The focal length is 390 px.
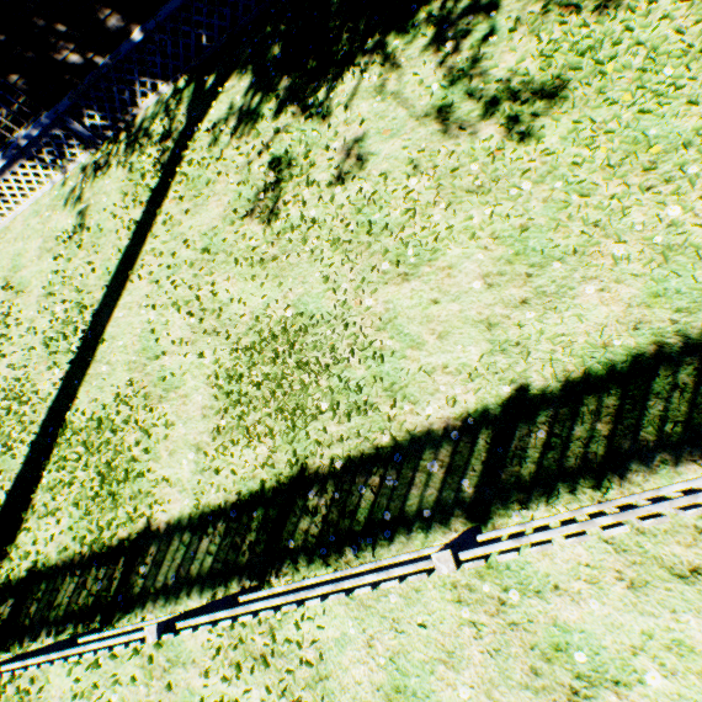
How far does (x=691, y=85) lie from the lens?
3902 millimetres

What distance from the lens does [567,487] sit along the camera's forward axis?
3.45 metres

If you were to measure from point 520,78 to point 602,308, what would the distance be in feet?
9.98

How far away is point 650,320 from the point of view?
3521mm

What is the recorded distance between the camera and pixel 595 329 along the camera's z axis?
3682 millimetres

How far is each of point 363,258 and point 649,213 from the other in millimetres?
2906

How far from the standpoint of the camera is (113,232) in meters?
7.61

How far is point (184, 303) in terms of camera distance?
6.06 m

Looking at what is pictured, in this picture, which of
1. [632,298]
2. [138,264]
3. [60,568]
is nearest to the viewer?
[632,298]

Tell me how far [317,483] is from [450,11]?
6449 mm

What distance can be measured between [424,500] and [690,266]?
10.4 ft

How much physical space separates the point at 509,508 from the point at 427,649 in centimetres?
146

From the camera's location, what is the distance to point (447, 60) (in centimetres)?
525

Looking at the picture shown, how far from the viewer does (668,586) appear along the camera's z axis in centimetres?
302

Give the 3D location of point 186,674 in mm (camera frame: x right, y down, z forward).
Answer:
(-1880, 3687, 4467)

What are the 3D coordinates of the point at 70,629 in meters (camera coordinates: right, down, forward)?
(-3.87, 3.85, 5.36)

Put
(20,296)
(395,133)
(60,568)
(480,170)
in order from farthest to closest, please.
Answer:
1. (20,296)
2. (60,568)
3. (395,133)
4. (480,170)

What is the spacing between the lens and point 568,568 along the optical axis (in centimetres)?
330

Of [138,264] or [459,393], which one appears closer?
[459,393]

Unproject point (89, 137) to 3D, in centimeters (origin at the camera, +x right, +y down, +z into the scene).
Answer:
(-575, -470, 851)

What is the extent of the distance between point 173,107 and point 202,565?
330 inches

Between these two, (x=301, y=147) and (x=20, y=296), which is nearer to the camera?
(x=301, y=147)

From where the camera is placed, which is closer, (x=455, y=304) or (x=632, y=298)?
(x=632, y=298)
